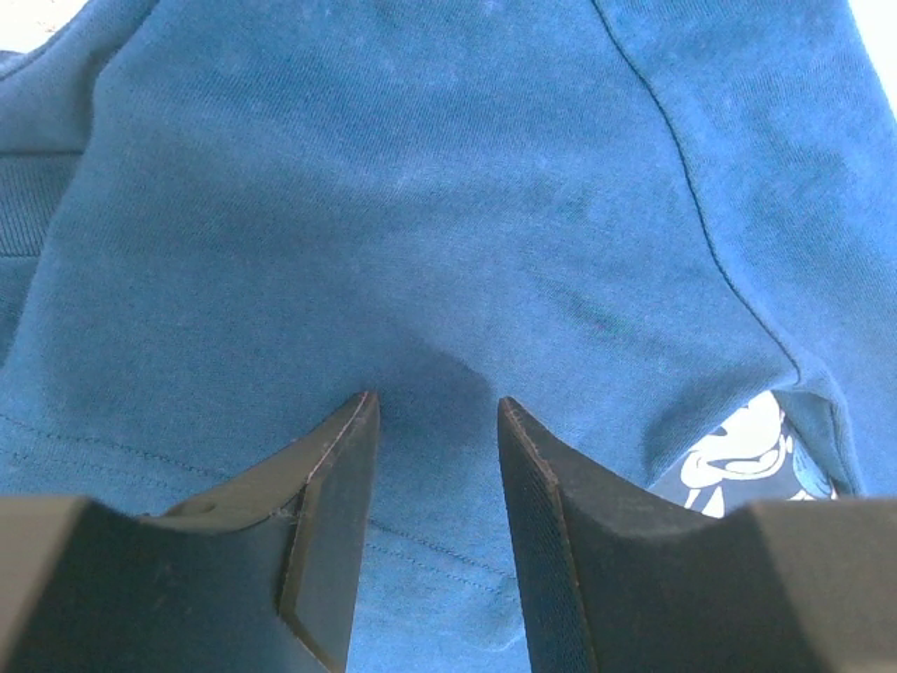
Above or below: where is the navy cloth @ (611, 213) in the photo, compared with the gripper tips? Above
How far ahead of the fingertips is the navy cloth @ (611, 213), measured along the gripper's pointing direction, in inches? ~1.8 inches
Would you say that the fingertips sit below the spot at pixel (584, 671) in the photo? No
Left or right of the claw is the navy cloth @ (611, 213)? Right
